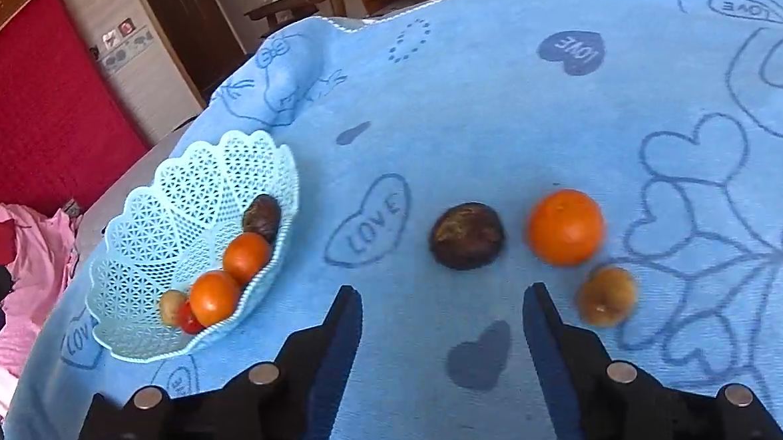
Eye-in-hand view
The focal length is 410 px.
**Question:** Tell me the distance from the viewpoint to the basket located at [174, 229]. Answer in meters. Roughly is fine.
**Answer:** ~0.32 m

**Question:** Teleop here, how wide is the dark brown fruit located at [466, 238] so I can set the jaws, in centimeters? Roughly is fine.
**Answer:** ~4 cm

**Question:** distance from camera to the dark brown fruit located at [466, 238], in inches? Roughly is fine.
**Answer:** ~9 in

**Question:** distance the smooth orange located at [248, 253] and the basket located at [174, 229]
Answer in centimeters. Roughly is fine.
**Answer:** ~14 cm

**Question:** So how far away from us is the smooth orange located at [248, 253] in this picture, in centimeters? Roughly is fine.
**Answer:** ~26 cm

